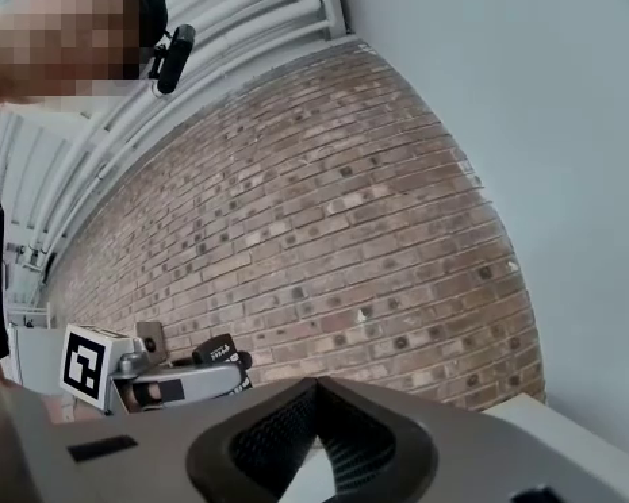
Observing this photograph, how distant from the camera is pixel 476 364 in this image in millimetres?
445

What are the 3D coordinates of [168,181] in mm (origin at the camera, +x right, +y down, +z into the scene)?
(-797, -401, 988)

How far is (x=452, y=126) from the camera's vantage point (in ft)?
1.993

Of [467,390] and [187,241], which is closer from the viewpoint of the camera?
[467,390]

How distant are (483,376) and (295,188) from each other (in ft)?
2.847

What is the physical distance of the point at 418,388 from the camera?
474 millimetres

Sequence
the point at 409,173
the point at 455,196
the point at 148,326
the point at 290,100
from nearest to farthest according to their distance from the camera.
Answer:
the point at 455,196
the point at 409,173
the point at 148,326
the point at 290,100

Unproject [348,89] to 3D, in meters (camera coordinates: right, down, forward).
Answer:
(0.146, -0.731, 0.811)

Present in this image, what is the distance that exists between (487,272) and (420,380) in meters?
0.379

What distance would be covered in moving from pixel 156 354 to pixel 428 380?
2.098 ft

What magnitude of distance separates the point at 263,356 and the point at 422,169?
82.4cm

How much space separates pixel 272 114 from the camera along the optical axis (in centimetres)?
88.5

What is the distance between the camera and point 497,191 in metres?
0.504

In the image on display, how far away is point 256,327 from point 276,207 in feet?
1.411

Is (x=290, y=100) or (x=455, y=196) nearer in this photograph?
(x=455, y=196)

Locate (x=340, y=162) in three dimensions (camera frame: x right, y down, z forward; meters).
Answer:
(0.090, -0.319, 0.717)

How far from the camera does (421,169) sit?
24.94 inches

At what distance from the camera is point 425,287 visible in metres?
0.544

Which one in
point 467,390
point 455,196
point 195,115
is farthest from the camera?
point 195,115

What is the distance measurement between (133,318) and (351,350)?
3.660ft

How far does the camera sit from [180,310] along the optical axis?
29.93 inches

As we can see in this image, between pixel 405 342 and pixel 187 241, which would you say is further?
pixel 187 241

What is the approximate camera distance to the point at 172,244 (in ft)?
2.821
